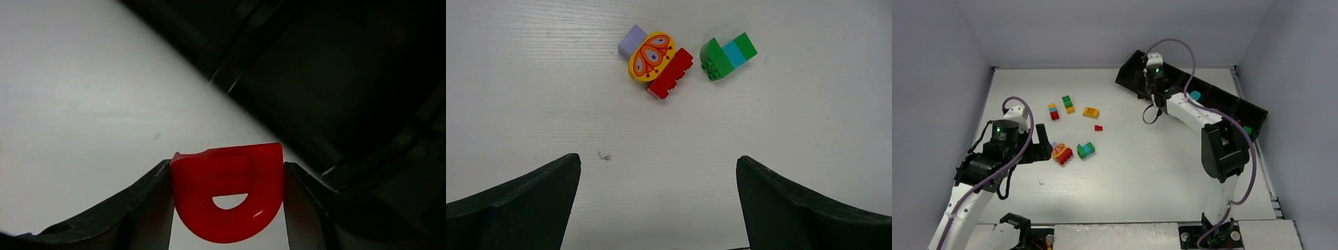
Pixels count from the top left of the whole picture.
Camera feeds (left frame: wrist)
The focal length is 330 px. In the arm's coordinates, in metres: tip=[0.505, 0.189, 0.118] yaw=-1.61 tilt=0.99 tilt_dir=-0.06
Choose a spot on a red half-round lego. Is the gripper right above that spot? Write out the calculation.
Red half-round lego: at (229, 191)
Where the gripper would land: (228, 168)
Offset right in the image ≈ -0.001 m
Offset up in the image ≈ -0.009 m
Image right, in the arm's axes = (cos(yaw), sin(yaw)) = (cos(-1.61), sin(-1.61)) = (-0.039, -0.999)
Image up, in the arm's axes = (-sin(yaw), cos(yaw)) = (0.999, -0.039)
Move = offset right × image right + offset up × image up = -0.001 × (-0.039, -0.999) + (-0.009) × (0.999, -0.039) = (-0.009, 0.001) m
Goal = tip + move = (0.505, 0.189) + (-0.009, 0.001) = (0.496, 0.190) m
Distance to move = √((-0.009)² + 0.001²) = 0.009 m
Lined up (within 0.02 m)? 0.009 < 0.02, so yes
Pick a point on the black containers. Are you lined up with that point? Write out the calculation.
Black containers: at (339, 49)
Where the gripper would land: (228, 168)
Offset right in the image ≈ 0.091 m
Offset up in the image ≈ 0.095 m
Image right, in the arm's axes = (cos(yaw), sin(yaw)) = (cos(-1.61), sin(-1.61)) = (-0.039, -0.999)
Image up, in the arm's axes = (-sin(yaw), cos(yaw)) = (0.999, -0.039)
Move = offset right × image right + offset up × image up = 0.091 × (-0.039, -0.999) + 0.095 × (0.999, -0.039) = (0.091, -0.095) m
Goal = tip + move = (0.505, 0.189) + (0.091, -0.095) = (0.596, 0.094) m
Distance to move = √(0.091² + (-0.095)²) = 0.132 m
Lined up (within 0.02 m)? 0.132 ≥ 0.02, so no
